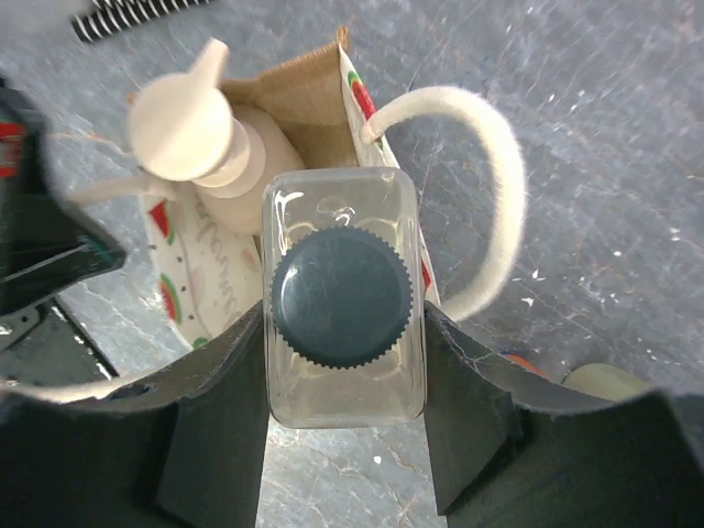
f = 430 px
Q1. How far from the camera would you say the spot at <554, 33> is? Use inches. Return JSON.
A1. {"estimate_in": 14.9}

Q2. Compare the depth of the dark cap seen at <343, 297> and the spot at <688, 23>; which is closer to the camera? Return JSON.
A2. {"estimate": "dark cap seen at <343, 297>"}

Q3. Range to the tan pump bottle seen at <187, 123>? Use inches. Return JSON.
A3. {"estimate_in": 7.5}

Q4. Measure the dark cap seen at <343, 297> to the tan pump bottle seen at <187, 123>, straight line. Use inches. Return JSON.
A4. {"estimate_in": 4.9}

Q5. I'm trying to tell which is farther from the camera, the spot at <373, 190> or the spot at <219, 73>. Return JSON.
A5. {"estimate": "spot at <219, 73>"}

Q6. What distance separates the spot at <378, 206> from the camera? Use inches. Return JSON.
A6. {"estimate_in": 5.4}

Q7. Which is at less depth: the spot at <601, 199> or the spot at <331, 211>? Return JSON.
A7. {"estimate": "spot at <331, 211>"}

